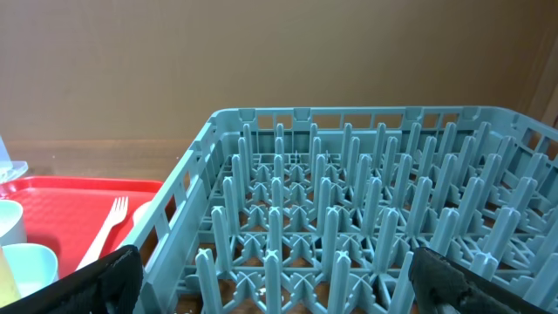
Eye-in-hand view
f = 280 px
Determine whether the spot at pixel [171, 295] is positioned at a distance of less than 40 centimetres from the camera.
Yes.
How far back from the lens is the spot at pixel [341, 203]? No need to be exact.
About 40 centimetres.
Looking at this photo, is the spot at pixel [355, 149] or the spot at pixel [320, 15] farther from where the picture was taken?
My answer is the spot at pixel [320, 15].
How far off is the spot at pixel [341, 203] from the spot at pixel [97, 79]? No need to be exact.
They're about 54 centimetres apart.
Give me the range from the camera to the spot at pixel [97, 79]. No need to be exact.
Roughly 58 centimetres from the viewpoint.
What's the depth to the spot at pixel [442, 132]? No need to be exact.
47 centimetres.
Find the depth of the spot at pixel [535, 194]. No need to be exact.
That's 37 centimetres.
